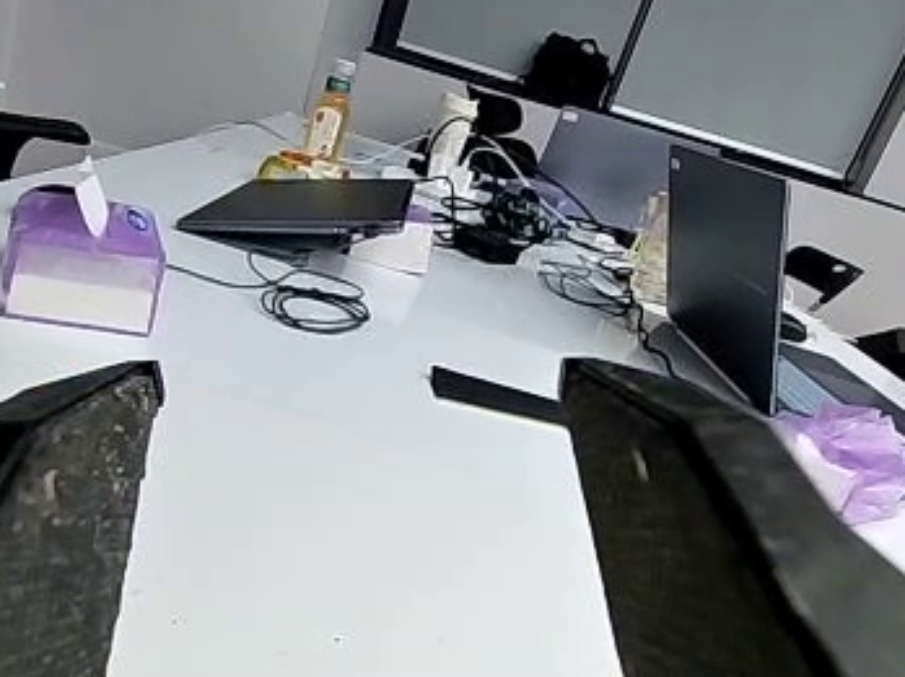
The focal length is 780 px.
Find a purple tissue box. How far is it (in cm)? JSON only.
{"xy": [68, 276], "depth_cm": 52.2}
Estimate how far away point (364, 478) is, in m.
0.458
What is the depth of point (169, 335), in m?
0.570
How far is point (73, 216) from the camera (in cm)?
55.1
